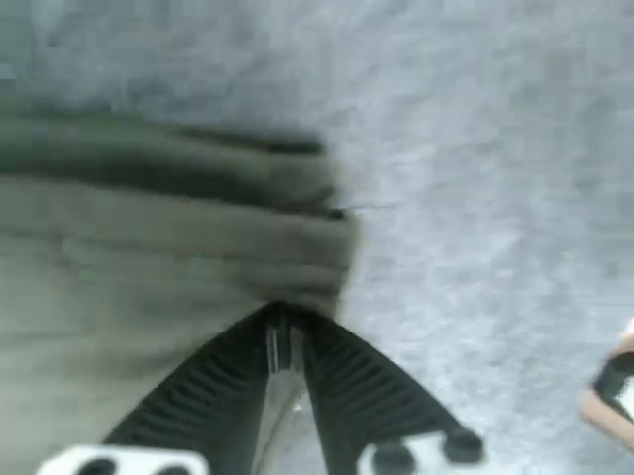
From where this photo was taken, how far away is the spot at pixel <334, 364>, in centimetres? 10.5
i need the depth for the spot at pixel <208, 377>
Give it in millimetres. 100
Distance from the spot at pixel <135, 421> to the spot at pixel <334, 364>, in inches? 1.7
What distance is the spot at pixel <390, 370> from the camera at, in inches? 4.0
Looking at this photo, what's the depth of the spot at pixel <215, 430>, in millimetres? 86
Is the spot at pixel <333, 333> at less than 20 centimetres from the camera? yes
